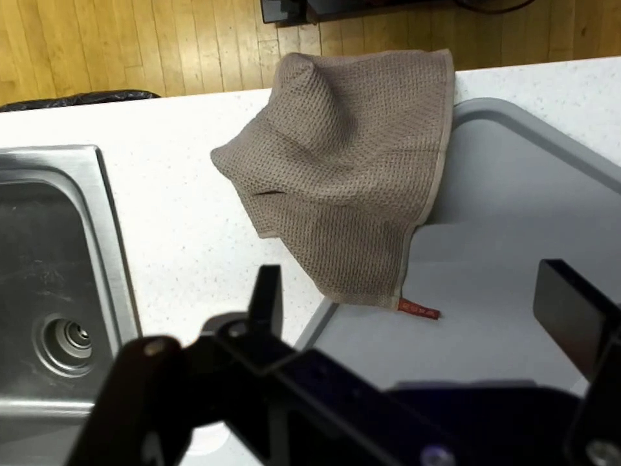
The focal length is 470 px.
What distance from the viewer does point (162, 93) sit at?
137.1 cm

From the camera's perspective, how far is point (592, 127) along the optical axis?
1.439 feet

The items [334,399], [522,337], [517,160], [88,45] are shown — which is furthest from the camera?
[88,45]

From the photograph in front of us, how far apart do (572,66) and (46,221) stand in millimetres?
707

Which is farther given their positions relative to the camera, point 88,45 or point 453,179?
point 88,45

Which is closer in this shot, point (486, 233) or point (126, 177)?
point (486, 233)

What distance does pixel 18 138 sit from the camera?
54.4 centimetres

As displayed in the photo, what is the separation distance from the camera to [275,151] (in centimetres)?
43.1

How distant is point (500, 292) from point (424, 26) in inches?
36.53

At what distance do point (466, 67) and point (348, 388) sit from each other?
4.207 feet

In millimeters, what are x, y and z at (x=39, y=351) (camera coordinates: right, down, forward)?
(-444, 194, 788)

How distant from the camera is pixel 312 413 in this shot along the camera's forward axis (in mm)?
84

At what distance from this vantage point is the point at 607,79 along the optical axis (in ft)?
1.396

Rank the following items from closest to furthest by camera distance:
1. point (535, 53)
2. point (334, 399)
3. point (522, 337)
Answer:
point (334, 399) → point (522, 337) → point (535, 53)

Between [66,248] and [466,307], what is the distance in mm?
579

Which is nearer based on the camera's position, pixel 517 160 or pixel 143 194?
pixel 517 160

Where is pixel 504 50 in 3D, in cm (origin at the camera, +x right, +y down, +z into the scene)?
(49.3, -46.4, 118.7)

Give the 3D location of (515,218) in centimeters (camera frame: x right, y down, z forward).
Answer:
(20.8, -1.5, 47.3)

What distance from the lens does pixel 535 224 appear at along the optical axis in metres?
0.472

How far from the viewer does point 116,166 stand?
0.532 m

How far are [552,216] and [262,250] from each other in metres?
0.305

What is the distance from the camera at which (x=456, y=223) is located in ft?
1.591

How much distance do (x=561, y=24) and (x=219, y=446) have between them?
1.203 meters
